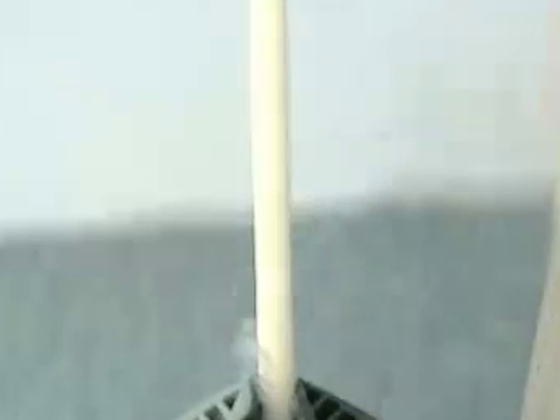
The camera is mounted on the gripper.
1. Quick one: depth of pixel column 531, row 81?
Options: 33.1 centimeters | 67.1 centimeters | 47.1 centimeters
47.1 centimeters
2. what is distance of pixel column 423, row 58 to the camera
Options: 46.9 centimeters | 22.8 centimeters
46.9 centimeters
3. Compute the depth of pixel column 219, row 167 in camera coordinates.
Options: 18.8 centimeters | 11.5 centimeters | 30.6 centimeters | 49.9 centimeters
49.9 centimeters
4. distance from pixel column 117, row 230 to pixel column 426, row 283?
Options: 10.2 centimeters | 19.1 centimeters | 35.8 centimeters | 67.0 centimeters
19.1 centimeters
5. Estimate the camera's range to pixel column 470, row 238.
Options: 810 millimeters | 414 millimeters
414 millimeters
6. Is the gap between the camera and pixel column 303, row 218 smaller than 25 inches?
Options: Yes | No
Yes
